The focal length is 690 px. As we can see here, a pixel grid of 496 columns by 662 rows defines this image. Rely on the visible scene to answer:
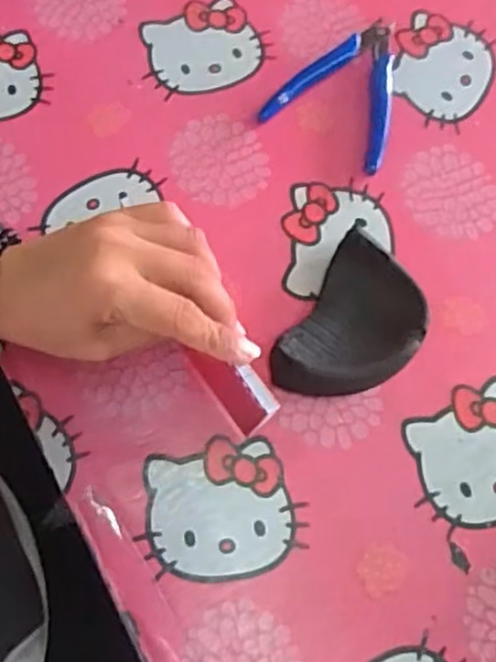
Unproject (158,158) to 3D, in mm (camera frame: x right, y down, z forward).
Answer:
(-59, -113, 444)

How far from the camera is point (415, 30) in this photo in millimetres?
492

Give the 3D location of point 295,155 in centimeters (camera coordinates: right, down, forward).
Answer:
(3.0, -11.6, 45.4)

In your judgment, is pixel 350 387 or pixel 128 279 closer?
pixel 128 279

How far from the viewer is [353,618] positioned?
1.265 feet

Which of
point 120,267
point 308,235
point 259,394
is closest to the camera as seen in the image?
point 120,267

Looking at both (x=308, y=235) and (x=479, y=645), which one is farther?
(x=308, y=235)

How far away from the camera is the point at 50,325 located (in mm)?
309

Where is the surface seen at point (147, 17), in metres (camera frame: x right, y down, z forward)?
(-0.071, -0.222, 0.473)

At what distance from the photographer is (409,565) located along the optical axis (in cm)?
39.6

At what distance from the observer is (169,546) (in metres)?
0.386

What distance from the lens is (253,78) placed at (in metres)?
0.467

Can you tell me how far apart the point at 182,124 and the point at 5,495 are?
0.913 ft

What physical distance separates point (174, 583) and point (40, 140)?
28.2 cm

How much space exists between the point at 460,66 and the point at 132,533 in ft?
1.245

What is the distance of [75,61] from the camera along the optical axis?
0.458 meters

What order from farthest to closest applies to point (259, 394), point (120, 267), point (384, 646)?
1. point (384, 646)
2. point (259, 394)
3. point (120, 267)

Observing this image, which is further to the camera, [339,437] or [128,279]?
[339,437]

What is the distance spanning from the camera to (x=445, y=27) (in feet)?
1.622

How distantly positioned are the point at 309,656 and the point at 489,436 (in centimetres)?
15.8

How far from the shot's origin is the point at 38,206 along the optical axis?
1.415ft

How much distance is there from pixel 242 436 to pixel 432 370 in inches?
4.76

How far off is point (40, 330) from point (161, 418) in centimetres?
11.4
